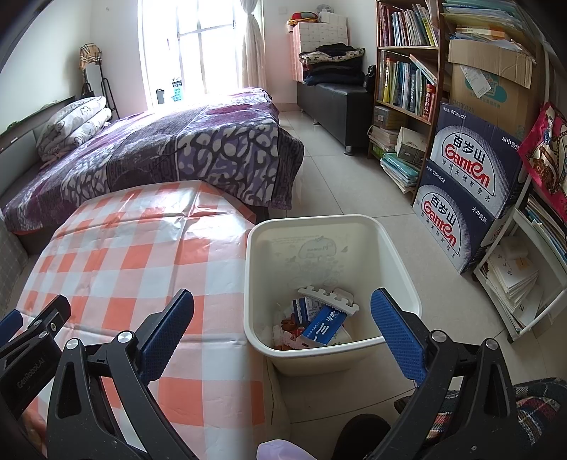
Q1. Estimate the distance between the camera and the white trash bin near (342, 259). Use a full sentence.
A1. The camera sees the white trash bin near (342, 259) at a depth of 42.4 centimetres.

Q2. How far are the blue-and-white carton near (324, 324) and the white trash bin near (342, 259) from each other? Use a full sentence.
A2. The blue-and-white carton near (324, 324) and the white trash bin near (342, 259) sit about 13.3 centimetres from each other.

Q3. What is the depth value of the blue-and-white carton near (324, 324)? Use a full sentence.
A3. In this image, the depth of the blue-and-white carton near (324, 324) is roughly 39.2 centimetres.

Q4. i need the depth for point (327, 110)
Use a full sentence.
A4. Looking through the camera, point (327, 110) is about 128.9 centimetres away.

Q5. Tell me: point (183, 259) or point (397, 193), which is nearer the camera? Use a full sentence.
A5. In the comparison between point (183, 259) and point (397, 193), the closer to the camera is point (183, 259).

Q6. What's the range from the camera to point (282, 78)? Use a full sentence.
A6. In this image, the depth of point (282, 78) is roughly 198.6 centimetres.

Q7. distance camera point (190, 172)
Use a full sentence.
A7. Point (190, 172) lies at roughly 52.5 centimetres from the camera.

